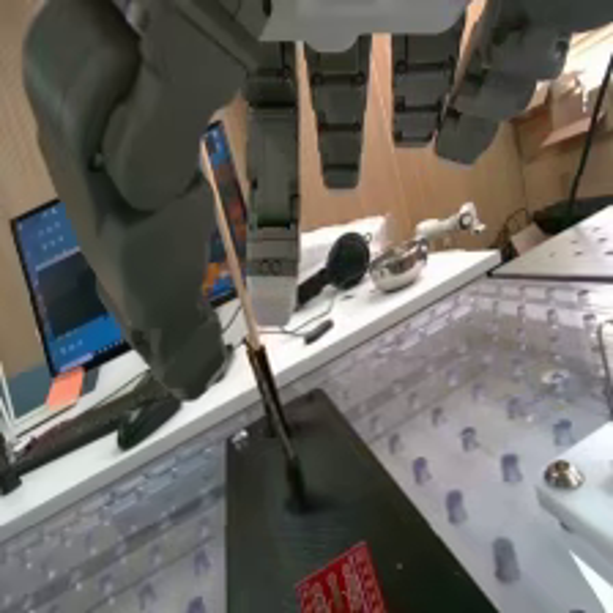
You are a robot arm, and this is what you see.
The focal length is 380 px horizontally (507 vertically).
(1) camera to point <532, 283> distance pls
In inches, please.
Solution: About 11 inches.
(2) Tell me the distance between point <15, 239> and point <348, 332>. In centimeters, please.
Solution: About 83 centimeters.
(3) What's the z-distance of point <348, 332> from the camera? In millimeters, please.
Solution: About 619 millimeters.
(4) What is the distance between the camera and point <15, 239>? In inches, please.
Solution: About 35 inches.
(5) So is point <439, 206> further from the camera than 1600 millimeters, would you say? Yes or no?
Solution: Yes.
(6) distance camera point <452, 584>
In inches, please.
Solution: About 4 inches.
